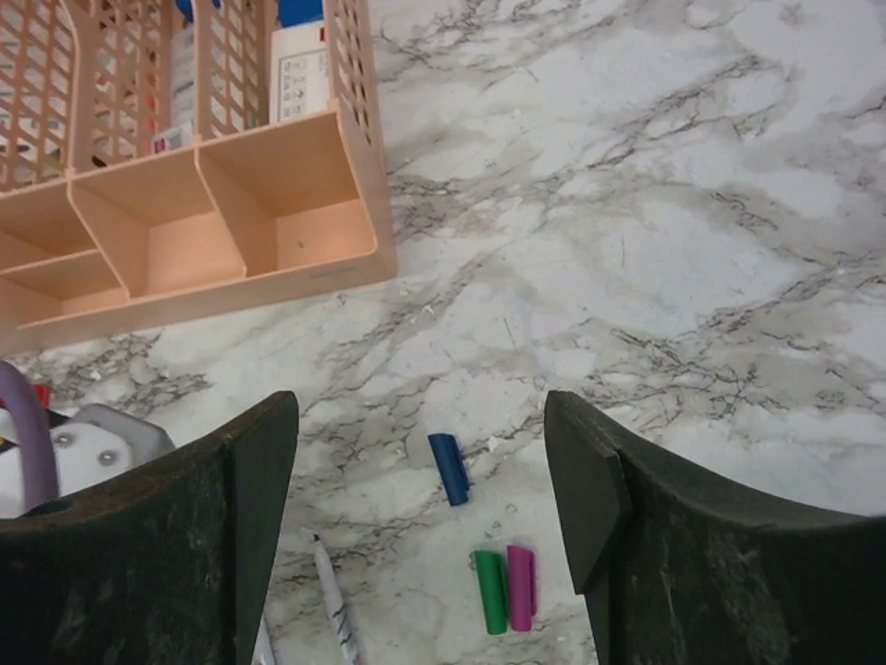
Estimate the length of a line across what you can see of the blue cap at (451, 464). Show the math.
Actual size: about 4.1 cm
Endpoints: (440, 432), (464, 503)
Size in the image = sqrt((464 - 440)^2 + (503 - 432)^2) = 75 px
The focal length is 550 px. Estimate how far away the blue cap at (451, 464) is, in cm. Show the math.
Depth = focal length * actual size / size in the image = 550 * 4.1 / 75 = 30.1 cm
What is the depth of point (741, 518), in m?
0.060
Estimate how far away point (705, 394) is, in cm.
29.7
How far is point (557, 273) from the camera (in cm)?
32.9
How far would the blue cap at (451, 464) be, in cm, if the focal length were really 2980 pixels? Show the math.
Depth = focal length * actual size / size in the image = 2980 * 4.1 / 75 = 162.9 cm
